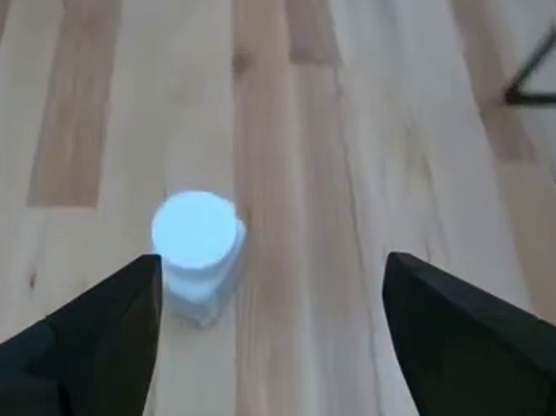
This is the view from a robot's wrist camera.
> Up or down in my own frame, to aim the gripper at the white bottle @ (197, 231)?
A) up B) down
B)
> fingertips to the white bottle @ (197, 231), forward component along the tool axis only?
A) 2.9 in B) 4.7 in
B)
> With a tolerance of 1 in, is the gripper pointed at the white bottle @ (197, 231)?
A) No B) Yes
A)
